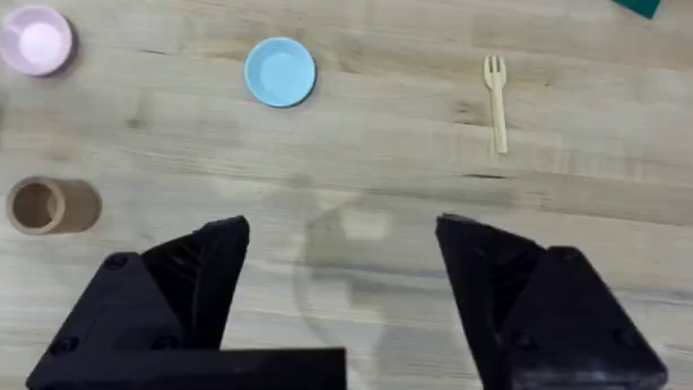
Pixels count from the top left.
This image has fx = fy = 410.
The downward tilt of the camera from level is 86°.
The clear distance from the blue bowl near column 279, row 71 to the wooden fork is 20 centimeters.
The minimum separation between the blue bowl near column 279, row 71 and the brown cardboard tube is 20 centimeters.
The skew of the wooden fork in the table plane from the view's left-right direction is 89°.
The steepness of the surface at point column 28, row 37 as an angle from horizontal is 1°.
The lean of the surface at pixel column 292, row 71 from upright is 84°.
